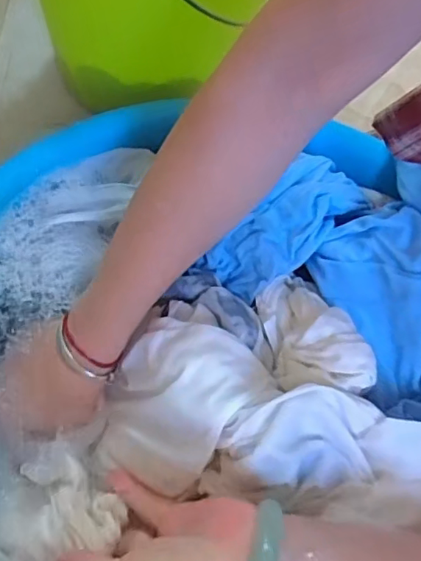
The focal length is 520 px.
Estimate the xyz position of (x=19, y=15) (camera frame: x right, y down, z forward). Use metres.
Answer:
(-0.257, -0.358, 0.630)

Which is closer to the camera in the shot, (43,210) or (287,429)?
(287,429)

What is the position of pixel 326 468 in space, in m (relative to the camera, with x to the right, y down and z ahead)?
(0.059, 0.095, 0.314)

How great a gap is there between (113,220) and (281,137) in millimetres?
165

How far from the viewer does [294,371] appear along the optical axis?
345mm

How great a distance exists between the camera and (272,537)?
0.279 m

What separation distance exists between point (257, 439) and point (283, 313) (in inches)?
3.54

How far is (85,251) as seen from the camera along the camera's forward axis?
0.409m

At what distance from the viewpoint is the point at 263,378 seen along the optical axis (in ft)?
1.132

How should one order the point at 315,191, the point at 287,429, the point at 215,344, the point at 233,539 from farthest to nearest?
the point at 315,191, the point at 215,344, the point at 287,429, the point at 233,539

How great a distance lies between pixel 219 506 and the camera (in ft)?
1.013

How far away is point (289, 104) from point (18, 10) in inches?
20.65

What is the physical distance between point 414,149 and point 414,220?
1.81 inches

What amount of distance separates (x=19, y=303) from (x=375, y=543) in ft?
0.877

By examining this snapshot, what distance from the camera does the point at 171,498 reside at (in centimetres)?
35.8

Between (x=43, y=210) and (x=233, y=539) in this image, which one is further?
(x=43, y=210)

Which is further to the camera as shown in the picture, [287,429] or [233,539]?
[287,429]

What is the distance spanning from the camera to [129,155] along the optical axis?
1.426 feet

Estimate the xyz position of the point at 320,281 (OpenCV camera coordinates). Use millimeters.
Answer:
(74, -3, 378)

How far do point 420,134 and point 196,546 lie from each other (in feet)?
0.866

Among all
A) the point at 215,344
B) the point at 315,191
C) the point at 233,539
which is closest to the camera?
the point at 233,539

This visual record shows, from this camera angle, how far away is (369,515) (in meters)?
0.307

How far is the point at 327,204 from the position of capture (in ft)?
1.250
